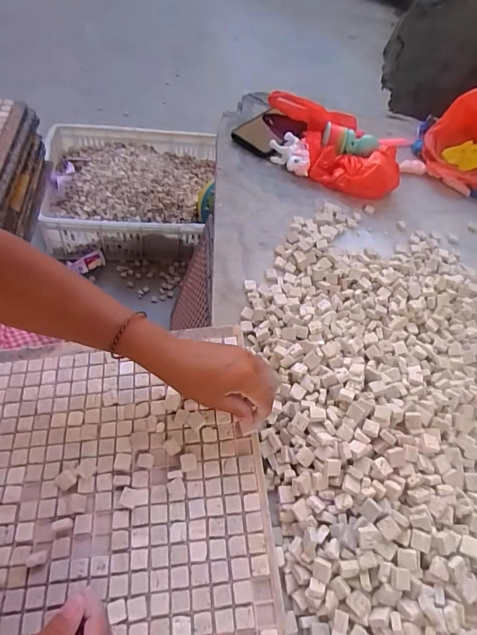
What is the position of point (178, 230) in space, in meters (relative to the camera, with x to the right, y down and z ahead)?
(-0.162, -0.236, 1.096)

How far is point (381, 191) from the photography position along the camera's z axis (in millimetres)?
718

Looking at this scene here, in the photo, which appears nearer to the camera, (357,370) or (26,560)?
(26,560)

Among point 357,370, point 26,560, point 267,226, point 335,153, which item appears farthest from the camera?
point 335,153

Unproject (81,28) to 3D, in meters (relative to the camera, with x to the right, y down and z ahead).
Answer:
(-0.599, -1.106, 1.546)

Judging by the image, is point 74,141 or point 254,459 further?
point 74,141

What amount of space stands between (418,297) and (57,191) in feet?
3.186

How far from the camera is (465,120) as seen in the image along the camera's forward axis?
2.581ft

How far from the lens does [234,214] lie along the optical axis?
0.642 metres

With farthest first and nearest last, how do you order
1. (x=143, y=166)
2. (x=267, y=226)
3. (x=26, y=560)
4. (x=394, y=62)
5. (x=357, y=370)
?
(x=394, y=62), (x=143, y=166), (x=267, y=226), (x=357, y=370), (x=26, y=560)

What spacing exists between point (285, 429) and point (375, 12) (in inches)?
106.60

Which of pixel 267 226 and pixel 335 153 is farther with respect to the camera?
pixel 335 153

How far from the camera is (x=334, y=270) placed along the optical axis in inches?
23.32

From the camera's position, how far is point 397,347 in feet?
1.681

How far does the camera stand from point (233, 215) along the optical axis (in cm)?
63.9

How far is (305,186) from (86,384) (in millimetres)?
495

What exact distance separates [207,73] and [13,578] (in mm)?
1852

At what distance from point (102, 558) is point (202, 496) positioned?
99mm

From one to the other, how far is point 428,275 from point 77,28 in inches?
65.37

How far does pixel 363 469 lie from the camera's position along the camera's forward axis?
39.2 cm

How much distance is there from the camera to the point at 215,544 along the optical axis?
0.363 m

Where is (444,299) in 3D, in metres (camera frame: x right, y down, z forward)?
(0.289, -0.025, 0.569)

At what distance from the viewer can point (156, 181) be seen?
1.146 m
